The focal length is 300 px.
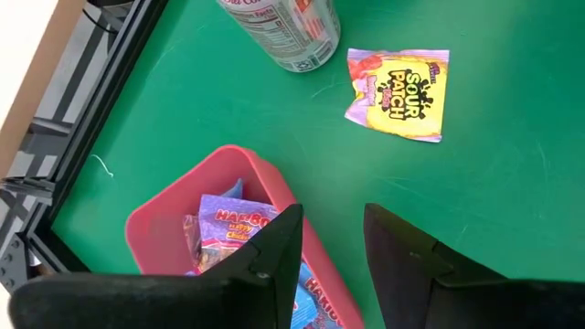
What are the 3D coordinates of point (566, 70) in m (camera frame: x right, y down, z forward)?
(0.193, -0.069, 0.209)

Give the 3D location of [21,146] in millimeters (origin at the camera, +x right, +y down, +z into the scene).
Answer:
(-367, -28, 392)

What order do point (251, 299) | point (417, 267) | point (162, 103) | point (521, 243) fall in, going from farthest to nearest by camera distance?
point (162, 103) > point (521, 243) > point (417, 267) > point (251, 299)

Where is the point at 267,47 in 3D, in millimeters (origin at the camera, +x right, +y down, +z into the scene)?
(-20, -87, 215)

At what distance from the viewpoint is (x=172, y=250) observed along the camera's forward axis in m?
0.262

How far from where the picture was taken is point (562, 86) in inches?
8.24

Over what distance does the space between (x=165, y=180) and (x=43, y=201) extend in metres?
0.152

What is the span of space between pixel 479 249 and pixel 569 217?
0.063m

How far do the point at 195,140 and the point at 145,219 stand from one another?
0.305ft

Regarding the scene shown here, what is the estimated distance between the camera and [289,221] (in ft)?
0.284

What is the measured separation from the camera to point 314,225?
10.24 inches

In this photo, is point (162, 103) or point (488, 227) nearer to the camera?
point (488, 227)

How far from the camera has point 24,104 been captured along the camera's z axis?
14.25 inches

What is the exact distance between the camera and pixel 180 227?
0.906 ft

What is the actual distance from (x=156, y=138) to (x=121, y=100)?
67mm

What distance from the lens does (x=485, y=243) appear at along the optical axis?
0.221 meters

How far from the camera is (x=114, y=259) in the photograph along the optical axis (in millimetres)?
326

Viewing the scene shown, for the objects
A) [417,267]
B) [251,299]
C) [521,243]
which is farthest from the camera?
[521,243]

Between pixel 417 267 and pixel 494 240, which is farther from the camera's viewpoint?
pixel 494 240

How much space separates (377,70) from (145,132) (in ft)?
0.805

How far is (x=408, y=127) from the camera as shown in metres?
0.228

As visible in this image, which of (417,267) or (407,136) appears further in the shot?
(407,136)

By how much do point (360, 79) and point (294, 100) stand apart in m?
0.062
